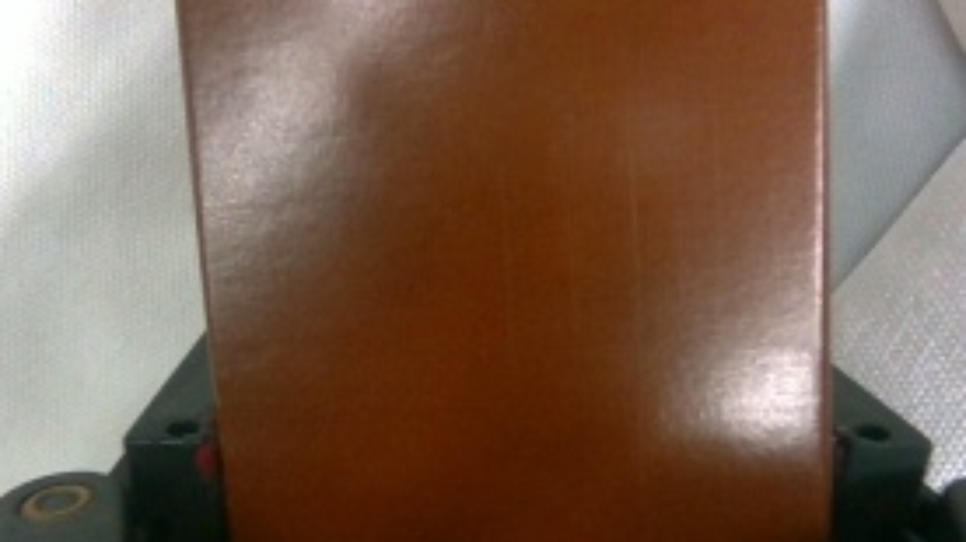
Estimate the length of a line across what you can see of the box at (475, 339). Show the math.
Real span ≈ 5.5 cm
Edge pixels: (211, 339), (824, 339)
Apparent span = 824 - 211 = 613 px
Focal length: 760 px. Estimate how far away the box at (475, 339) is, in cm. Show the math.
Distance = focal length · real span / apparent span = 760 · 5.5 / 613 = 6.8 cm
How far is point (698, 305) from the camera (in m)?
0.067
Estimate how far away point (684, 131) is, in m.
0.065
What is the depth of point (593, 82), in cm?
6.4
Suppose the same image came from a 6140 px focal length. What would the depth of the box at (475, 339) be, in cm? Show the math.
Distance = focal length · real span / apparent span = 6140 · 5.5 / 613 = 55.1 cm
